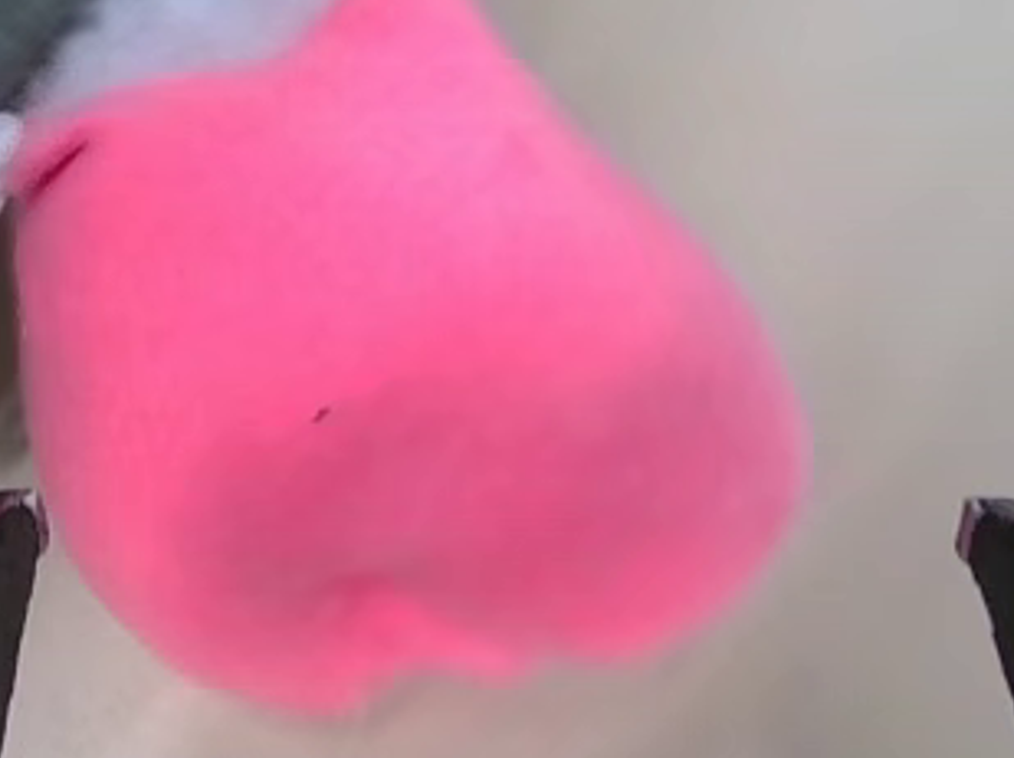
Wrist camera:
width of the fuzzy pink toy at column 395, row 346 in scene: 8.9 centimetres
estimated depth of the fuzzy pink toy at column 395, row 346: 12.0 centimetres
